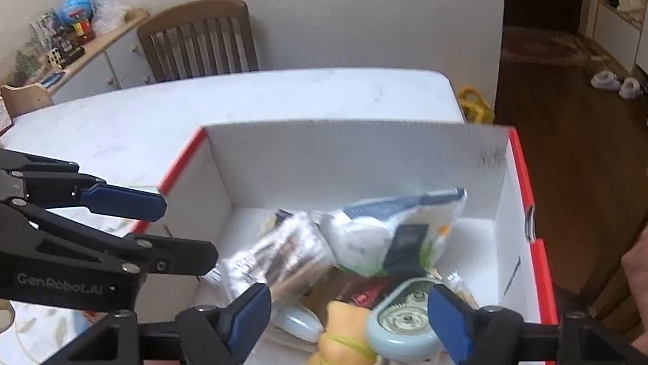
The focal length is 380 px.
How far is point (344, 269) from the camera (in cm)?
27.0
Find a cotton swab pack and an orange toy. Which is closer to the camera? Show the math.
Cotton swab pack: pixel (277, 257), depth ~ 25.2 cm
Orange toy: pixel (341, 360), depth ~ 22.7 cm
Depths: 22.7 < 25.2
Closer: orange toy
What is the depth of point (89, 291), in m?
0.110
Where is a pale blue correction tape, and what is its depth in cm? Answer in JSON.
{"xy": [403, 324], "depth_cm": 21.8}
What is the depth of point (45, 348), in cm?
28.6
